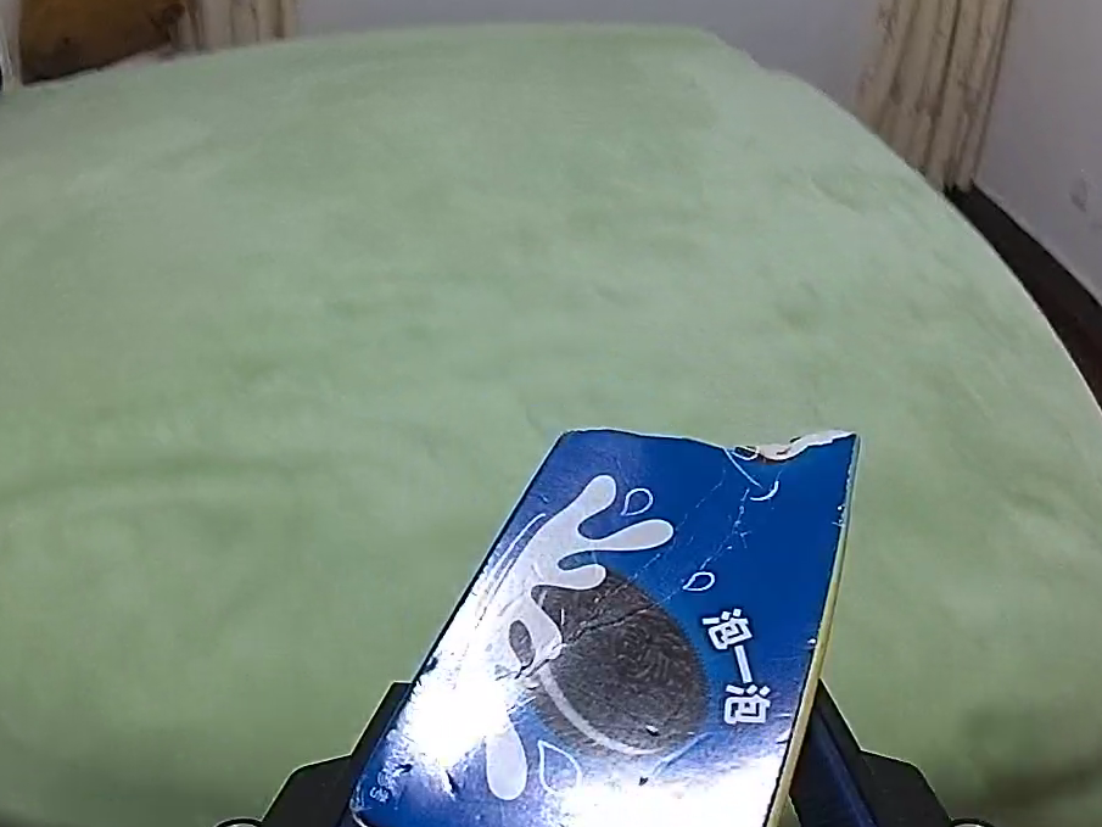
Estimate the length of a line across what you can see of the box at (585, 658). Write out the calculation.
Actual size: about 4.6 cm
Opposite edges: (454, 616), (804, 729)
Size in the image = sqrt((804 - 454)^2 + (729 - 616)^2) = 368 px
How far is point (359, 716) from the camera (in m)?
0.253
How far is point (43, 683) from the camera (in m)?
0.245
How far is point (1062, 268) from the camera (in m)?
1.764
